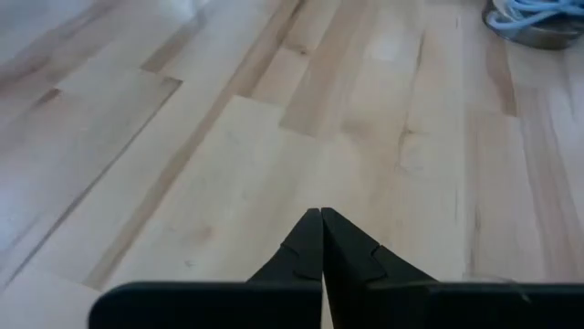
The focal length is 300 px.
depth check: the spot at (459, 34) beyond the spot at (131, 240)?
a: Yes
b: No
a
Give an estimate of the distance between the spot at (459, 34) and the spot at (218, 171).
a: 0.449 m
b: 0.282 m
b
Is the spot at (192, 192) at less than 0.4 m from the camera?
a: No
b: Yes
b
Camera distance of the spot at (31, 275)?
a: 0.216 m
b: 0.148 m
b
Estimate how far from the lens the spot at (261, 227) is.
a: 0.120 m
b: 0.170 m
b
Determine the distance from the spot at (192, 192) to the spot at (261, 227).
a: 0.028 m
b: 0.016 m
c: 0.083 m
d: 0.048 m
d
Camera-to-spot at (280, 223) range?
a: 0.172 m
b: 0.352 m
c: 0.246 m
a
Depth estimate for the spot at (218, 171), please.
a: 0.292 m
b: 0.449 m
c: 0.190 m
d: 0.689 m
c
